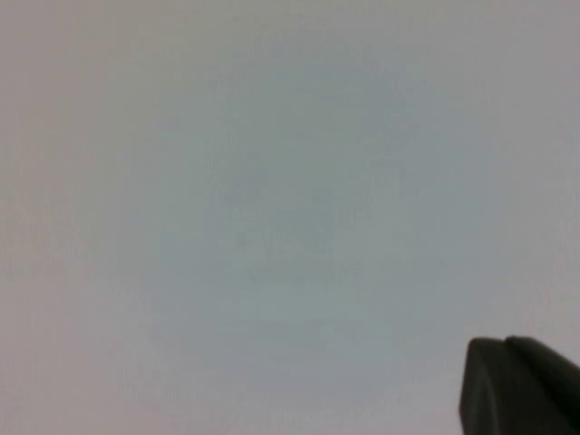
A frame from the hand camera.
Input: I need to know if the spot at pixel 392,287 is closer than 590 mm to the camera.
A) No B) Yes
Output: B
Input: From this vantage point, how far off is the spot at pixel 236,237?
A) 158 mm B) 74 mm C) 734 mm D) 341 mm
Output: D
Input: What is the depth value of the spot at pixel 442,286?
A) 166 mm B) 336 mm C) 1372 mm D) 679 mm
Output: B
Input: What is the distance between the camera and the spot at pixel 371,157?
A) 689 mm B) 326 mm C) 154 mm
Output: B
